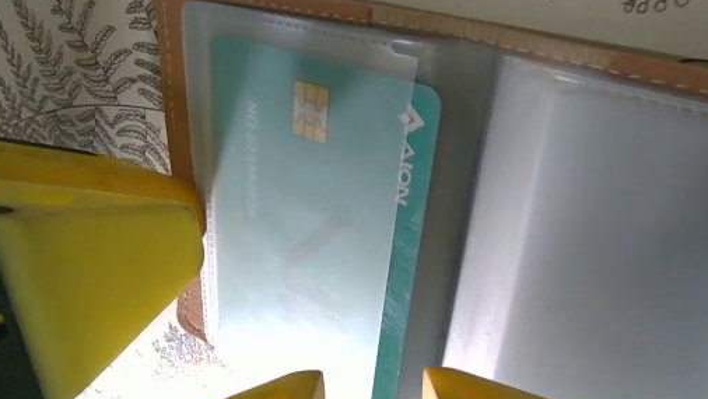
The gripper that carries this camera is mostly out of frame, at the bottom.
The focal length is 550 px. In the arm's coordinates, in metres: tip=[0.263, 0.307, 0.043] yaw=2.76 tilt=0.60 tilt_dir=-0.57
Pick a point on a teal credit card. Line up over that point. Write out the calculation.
Teal credit card: at (325, 142)
Going straight down, the gripper lands at: (427, 340)
Offset right in the picture ≈ -0.022 m
Offset up in the picture ≈ 0.038 m
Picture right, in the arm's axes = (cos(yaw), sin(yaw)) = (cos(2.76), sin(2.76)) = (-0.928, 0.372)
Picture up, in the arm's axes = (-sin(yaw), cos(yaw)) = (-0.372, -0.928)
Move = offset right · picture right + offset up · picture up = -0.022 · (-0.928, 0.372) + 0.038 · (-0.372, -0.928) = (0.006, -0.043) m
Goal = tip + move = (0.263, 0.307) + (0.006, -0.043) = (0.269, 0.264) m
Length of the move = √(0.006² + (-0.043)²) = 0.043 m
Lined up already (within 0.02 m)? 0.043 ≥ 0.02, so no
